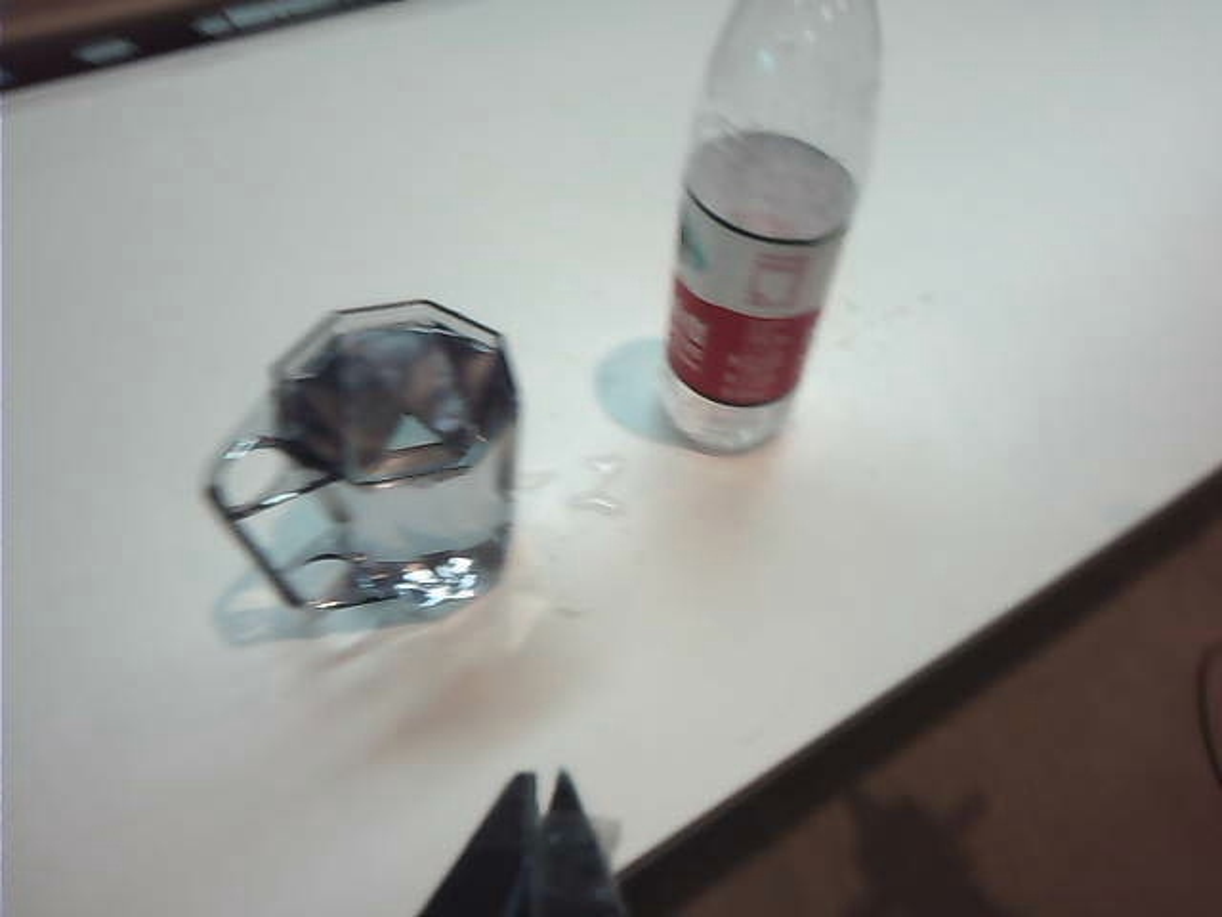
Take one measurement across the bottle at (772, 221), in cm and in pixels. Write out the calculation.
Physical span ~ 6.2 cm
Edge pixels: (681, 205), (844, 235)
Apparent span = sqrt((844 - 681)**2 + (235 - 205)**2) = 166 px
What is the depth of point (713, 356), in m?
0.364
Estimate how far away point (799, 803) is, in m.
1.076
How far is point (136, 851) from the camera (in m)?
0.293
